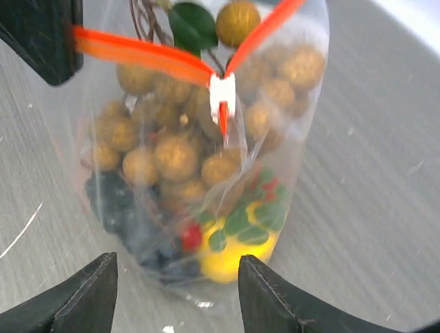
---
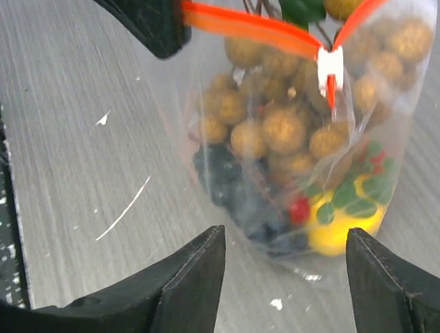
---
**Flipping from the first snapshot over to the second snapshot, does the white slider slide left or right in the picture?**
Right.

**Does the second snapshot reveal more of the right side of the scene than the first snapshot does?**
No.

